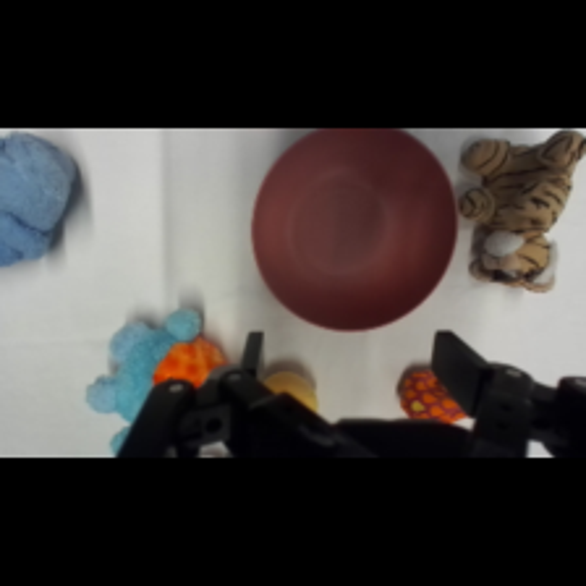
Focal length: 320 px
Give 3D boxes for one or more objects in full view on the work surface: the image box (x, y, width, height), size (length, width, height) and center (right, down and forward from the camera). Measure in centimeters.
red bowl: [254, 128, 204, 202]; [17.2, 17.1, 5.4]; [5.4, -5.9, 30.1] cm

